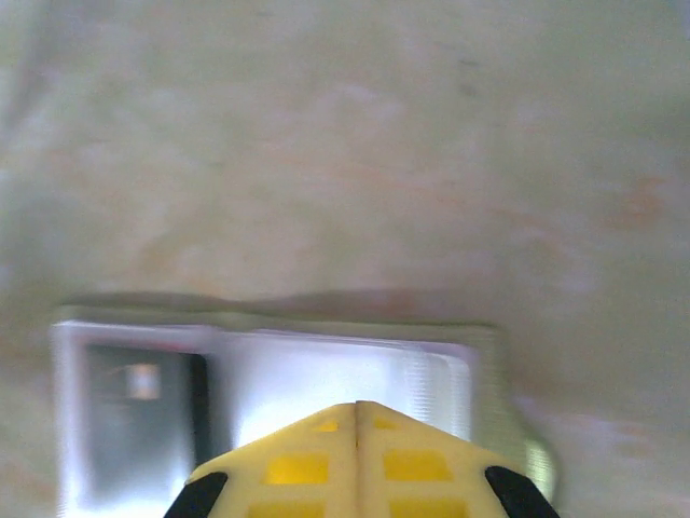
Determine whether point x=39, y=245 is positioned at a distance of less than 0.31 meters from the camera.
Yep.

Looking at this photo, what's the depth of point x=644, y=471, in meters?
0.103

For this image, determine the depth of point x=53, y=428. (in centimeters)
16.5

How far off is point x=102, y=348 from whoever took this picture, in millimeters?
150

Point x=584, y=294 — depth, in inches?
4.1

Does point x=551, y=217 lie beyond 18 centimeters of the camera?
Nope.

